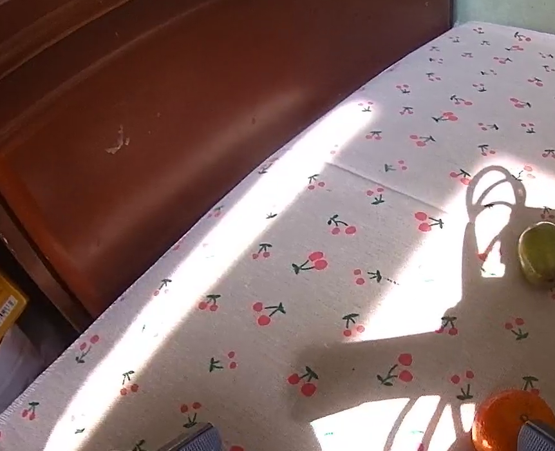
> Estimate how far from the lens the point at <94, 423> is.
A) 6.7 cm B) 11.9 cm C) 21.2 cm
C)
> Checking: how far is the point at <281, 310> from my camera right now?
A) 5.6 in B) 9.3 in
B)
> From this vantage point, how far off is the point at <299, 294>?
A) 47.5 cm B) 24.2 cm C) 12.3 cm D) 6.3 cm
B)
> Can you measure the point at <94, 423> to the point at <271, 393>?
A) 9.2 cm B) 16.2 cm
A)
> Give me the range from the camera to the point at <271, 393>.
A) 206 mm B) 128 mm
A)
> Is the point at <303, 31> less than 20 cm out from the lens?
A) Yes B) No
B)
